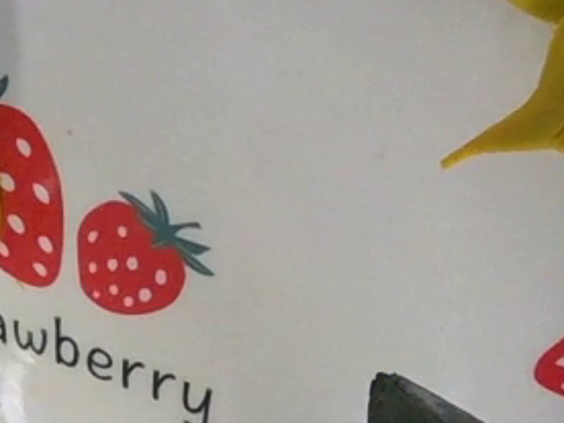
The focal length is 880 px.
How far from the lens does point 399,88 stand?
7.28 inches

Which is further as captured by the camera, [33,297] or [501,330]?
[33,297]

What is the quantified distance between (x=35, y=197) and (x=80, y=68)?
0.136 ft

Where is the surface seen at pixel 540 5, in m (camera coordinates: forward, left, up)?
(0.163, -0.043, 0.035)

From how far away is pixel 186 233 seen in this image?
21.9cm

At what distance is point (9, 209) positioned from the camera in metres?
0.238

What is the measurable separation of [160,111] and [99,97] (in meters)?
0.017

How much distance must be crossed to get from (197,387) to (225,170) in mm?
65

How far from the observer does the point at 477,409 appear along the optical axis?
0.207 meters

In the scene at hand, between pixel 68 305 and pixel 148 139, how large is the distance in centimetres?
6.1

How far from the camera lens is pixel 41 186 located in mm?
230

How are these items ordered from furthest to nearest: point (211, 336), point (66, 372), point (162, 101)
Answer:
point (66, 372) → point (211, 336) → point (162, 101)

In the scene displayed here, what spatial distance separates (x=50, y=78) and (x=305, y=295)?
82 millimetres

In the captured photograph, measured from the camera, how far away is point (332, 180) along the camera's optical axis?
0.198 metres

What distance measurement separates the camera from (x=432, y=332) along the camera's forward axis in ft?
0.668

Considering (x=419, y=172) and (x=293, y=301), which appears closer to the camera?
(x=419, y=172)

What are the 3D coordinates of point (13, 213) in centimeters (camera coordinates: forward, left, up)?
(23.8, 7.5, 0.0)

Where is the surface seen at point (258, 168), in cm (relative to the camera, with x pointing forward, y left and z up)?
(20.4, 0.6, 1.0)

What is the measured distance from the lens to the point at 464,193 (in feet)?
0.619

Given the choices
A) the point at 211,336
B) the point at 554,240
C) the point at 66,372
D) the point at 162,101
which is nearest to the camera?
the point at 554,240

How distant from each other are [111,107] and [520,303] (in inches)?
4.04

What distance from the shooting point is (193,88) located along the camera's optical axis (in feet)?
0.664

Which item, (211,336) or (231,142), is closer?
(231,142)
